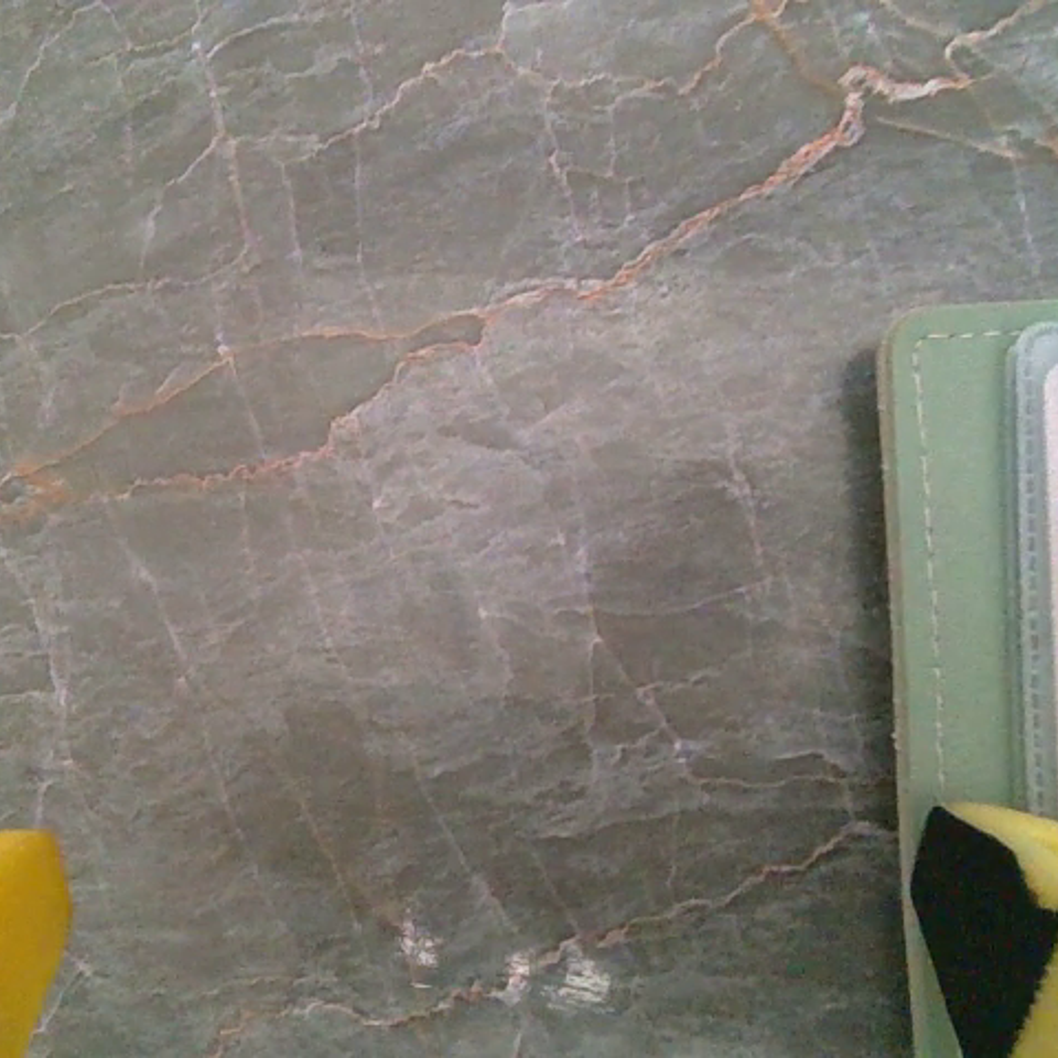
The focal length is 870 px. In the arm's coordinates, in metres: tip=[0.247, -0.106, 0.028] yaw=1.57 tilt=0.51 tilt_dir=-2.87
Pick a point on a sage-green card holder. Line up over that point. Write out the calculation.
Sage-green card holder: pixel (964, 483)
Spot straight below the gripper: (512, 802)
Error right in the picture ~ 0.055 m
Error up in the picture ~ 0.040 m
Picture right, in the arm's axes = (cos(yaw), sin(yaw)) = (cos(1.57), sin(1.57)) = (0.001, 1.000)
Picture up, in the arm's axes = (-sin(yaw), cos(yaw)) = (-1.000, 0.001)
Move = error right * picture right + error up * picture up = 0.055 * (0.001, 1.000) + 0.040 * (-1.000, 0.001) = (-0.040, 0.055) m
New position = tip + move = (0.247, -0.106) + (-0.040, 0.055) = (0.207, -0.051) m
Length of the move = sqrt((-0.040)**2 + 0.055**2) = 0.068 m
Already lined up (within 0.02 m)? 0.068 >= 0.02, so no
